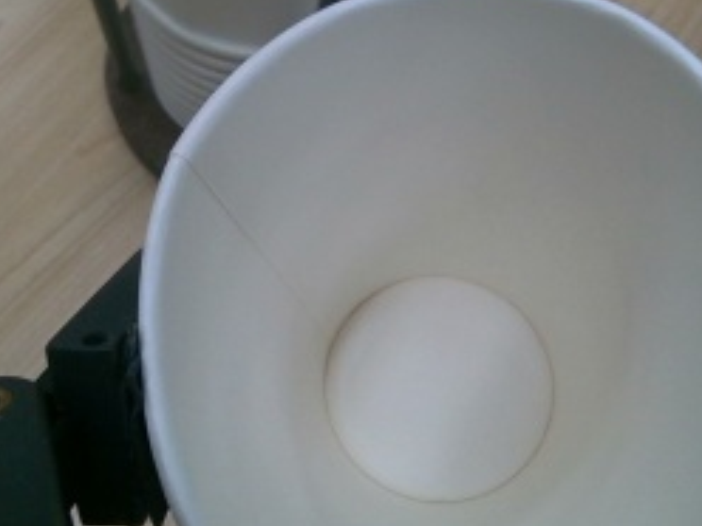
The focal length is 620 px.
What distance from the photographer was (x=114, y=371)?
0.068 meters

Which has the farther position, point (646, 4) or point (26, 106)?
point (646, 4)

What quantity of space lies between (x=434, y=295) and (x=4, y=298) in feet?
0.439

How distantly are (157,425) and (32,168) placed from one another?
16.6 centimetres

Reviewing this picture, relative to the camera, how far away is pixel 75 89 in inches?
8.37

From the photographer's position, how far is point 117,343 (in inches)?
2.72

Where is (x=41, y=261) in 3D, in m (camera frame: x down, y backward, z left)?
(0.000, -0.189, 0.095)

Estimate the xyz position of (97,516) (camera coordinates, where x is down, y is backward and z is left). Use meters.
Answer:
(0.030, -0.073, 0.030)

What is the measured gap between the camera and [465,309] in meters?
0.121

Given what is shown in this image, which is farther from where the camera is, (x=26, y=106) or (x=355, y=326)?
(x=26, y=106)

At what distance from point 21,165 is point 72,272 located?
0.139 feet

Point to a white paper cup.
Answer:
(471,335)

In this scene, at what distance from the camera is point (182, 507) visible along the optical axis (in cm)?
6.2

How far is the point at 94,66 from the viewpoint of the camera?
8.53 inches

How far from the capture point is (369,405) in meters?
0.119

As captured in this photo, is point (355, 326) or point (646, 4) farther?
point (646, 4)

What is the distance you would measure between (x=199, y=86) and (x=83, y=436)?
0.120m

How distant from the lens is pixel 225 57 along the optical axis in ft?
0.509
